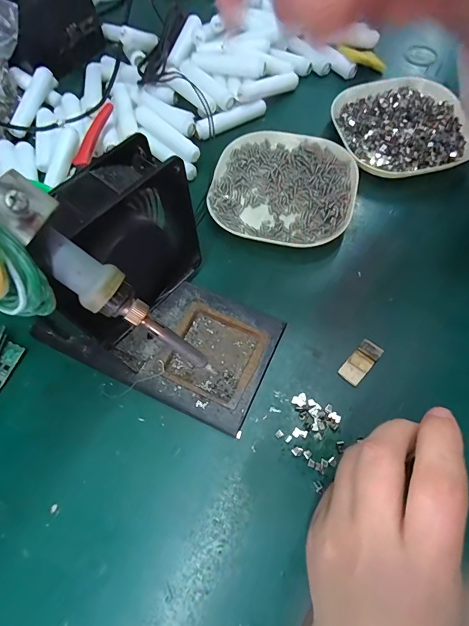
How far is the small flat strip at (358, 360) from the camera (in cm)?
29.0
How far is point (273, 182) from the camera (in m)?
0.35
